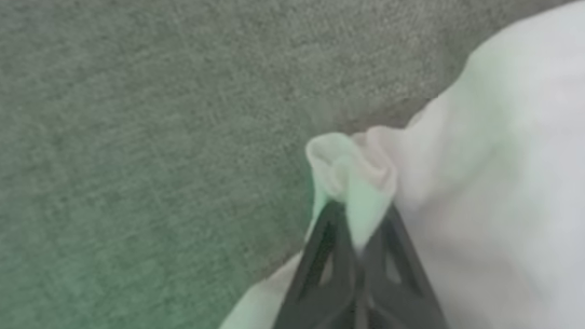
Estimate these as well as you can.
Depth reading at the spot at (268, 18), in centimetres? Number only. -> 11.6
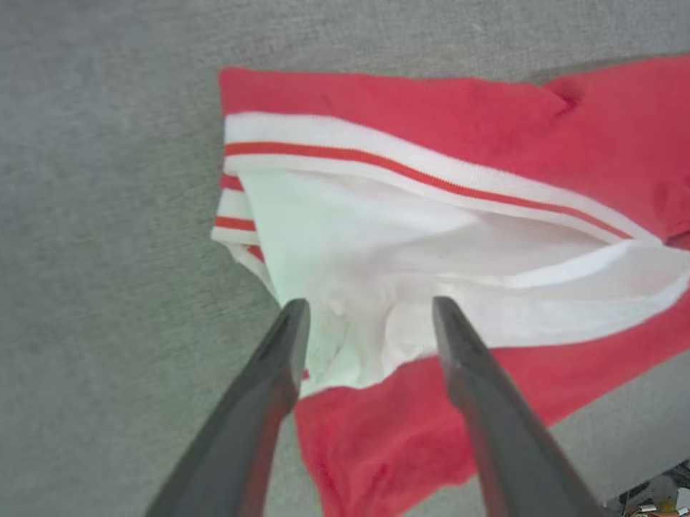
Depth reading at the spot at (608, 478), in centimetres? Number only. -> 20.7
